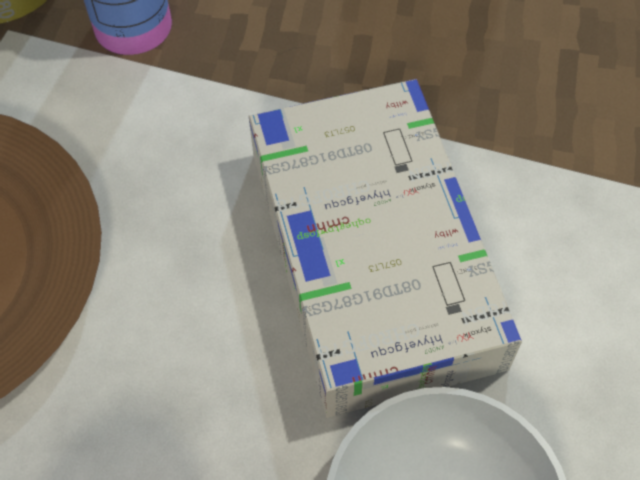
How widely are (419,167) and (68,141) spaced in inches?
7.94

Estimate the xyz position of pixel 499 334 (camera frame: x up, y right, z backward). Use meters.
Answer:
(-0.043, 0.082, -0.423)

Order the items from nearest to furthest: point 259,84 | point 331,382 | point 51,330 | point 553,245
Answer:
point 331,382 < point 51,330 < point 553,245 < point 259,84

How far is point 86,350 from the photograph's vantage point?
0.46 metres

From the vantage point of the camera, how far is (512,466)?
1.376 ft

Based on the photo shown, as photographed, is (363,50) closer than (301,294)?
No

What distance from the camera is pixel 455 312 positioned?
0.43 meters

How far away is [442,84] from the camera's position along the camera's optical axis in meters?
0.54

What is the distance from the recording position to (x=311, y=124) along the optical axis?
48.2cm

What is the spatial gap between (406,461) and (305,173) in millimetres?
149

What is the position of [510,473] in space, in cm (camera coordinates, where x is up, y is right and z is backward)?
(-10.6, 8.6, -42.0)

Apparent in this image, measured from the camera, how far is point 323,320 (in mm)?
427

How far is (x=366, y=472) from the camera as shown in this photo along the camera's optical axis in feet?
1.38

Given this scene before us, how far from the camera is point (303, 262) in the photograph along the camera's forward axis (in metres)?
0.44

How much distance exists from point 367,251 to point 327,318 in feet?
0.13

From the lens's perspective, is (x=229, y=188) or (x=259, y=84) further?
(x=259, y=84)

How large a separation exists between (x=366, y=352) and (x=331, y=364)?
1.7 cm
